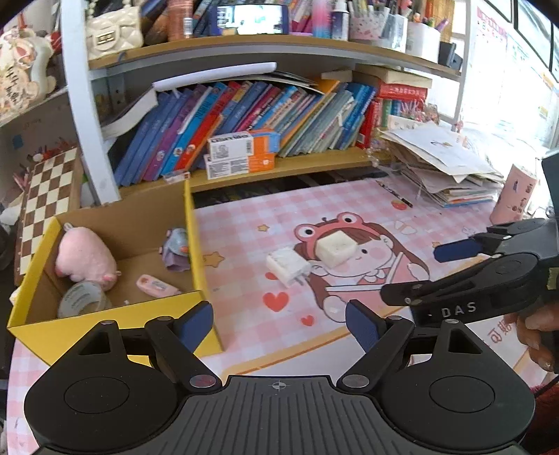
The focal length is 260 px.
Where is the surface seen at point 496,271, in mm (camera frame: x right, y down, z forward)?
(128, 18, 114)

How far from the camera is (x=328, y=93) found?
1.716ft

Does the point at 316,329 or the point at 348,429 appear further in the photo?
the point at 316,329

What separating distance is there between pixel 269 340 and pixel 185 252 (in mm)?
170

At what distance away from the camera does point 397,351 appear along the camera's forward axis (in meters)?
0.071

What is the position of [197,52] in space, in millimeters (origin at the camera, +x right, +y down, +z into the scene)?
(-173, -394, 421)

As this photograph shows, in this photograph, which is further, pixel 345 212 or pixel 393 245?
pixel 345 212

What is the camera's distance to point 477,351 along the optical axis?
0.062 meters

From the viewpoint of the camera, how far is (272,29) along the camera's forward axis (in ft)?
1.248

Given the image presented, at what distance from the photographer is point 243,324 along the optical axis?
316mm

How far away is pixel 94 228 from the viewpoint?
0.338 meters

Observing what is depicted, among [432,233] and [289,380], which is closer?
[289,380]

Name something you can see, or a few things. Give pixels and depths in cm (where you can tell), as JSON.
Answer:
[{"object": "pink plush", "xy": [86, 254], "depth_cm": 29.1}, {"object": "yellow cardboard box", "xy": [157, 310]}, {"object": "cream block", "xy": [336, 249], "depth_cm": 38.2}, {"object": "tape roll", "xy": [82, 301], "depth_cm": 30.3}, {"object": "white charger plug", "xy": [288, 265], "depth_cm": 35.9}, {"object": "chessboard", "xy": [42, 196]}]

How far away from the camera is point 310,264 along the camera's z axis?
1.198 feet

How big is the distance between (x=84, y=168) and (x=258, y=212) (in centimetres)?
39.9

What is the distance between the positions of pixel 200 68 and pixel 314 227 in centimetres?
51.3

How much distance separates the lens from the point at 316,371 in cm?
26.8

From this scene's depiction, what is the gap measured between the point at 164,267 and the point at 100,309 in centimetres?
13.3
